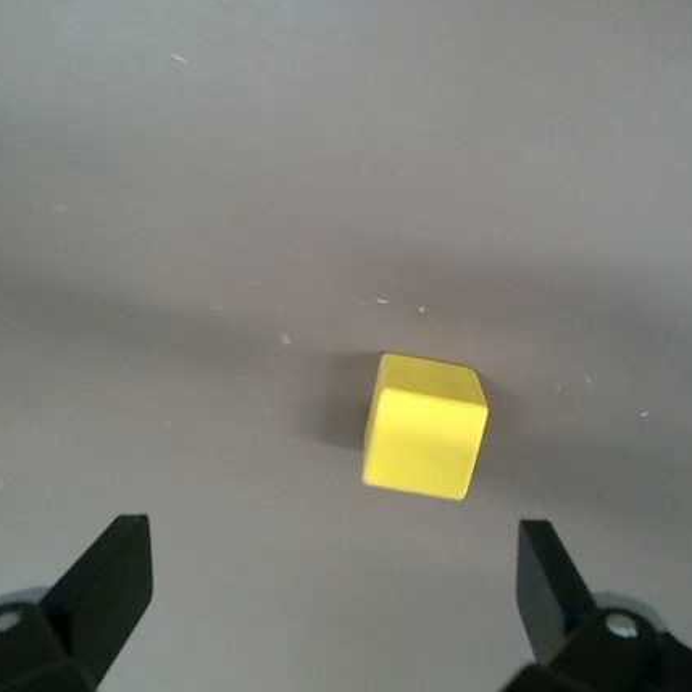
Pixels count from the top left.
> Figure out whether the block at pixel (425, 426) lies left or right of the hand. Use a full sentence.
With respect to the fingers, the block at pixel (425, 426) is located on the right.
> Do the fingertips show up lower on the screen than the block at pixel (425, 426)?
Yes.
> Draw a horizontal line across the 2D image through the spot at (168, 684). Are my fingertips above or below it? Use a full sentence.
In the 2D image, the fingertips are above the spot at (168, 684).
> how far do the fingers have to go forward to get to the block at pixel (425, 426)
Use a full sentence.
Ignoring sideways offset, the block at pixel (425, 426) is ahead of the fingertips along the tool axis by 0.119 metres.
